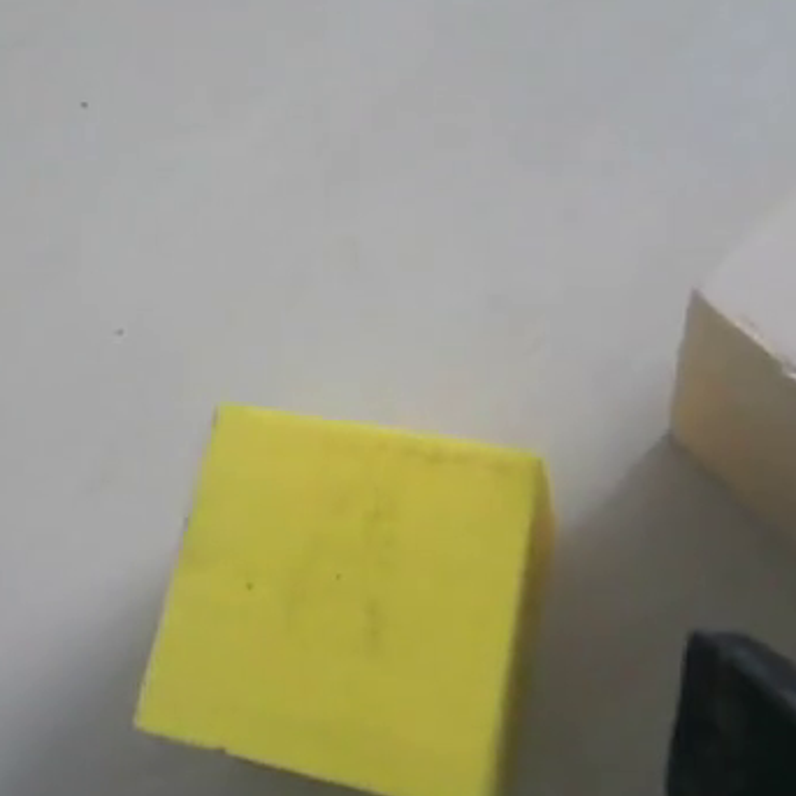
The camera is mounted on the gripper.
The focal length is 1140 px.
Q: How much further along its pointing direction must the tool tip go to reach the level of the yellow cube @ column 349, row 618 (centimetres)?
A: 6.4 cm
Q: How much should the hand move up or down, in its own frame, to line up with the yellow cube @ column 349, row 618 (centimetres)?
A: down 2.7 cm
